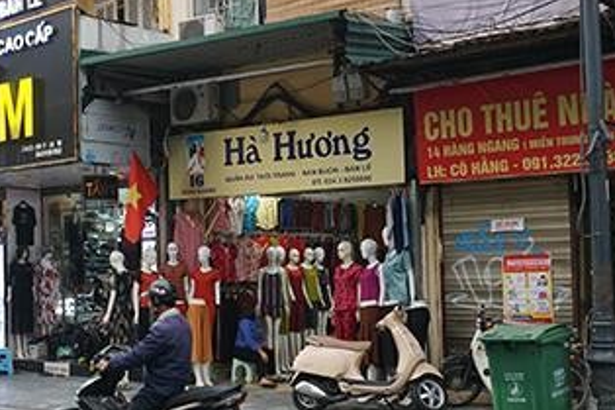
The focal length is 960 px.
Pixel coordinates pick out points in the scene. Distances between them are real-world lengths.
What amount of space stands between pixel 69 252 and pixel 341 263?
5836 millimetres

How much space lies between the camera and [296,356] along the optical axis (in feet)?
41.5

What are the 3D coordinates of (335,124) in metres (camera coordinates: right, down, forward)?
(0.37, -1.08, 13.14)

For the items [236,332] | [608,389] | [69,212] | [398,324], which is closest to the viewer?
[608,389]

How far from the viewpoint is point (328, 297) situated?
13607mm

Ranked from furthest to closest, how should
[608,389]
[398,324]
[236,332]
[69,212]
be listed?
[69,212] > [236,332] > [398,324] > [608,389]

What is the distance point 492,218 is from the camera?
12.2 metres

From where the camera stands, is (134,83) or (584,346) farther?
(134,83)

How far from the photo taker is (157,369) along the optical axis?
7358 millimetres

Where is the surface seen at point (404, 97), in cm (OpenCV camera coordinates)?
(123, -138, 1261)

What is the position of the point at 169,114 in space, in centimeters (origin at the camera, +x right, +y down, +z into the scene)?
(-216, -140, 1498)

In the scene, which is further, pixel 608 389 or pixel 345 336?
pixel 345 336

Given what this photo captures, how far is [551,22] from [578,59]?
23.2 inches

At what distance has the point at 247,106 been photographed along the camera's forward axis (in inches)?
564

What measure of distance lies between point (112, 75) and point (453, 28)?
503cm

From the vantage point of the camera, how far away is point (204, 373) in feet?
43.6

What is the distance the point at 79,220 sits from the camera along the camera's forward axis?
1657 cm

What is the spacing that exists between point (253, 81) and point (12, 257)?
5377mm

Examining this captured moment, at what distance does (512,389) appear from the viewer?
8472 millimetres

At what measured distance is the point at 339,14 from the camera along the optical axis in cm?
1105

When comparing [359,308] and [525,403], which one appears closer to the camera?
[525,403]

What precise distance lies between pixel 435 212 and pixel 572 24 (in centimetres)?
334

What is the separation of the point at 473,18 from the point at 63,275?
8464 mm
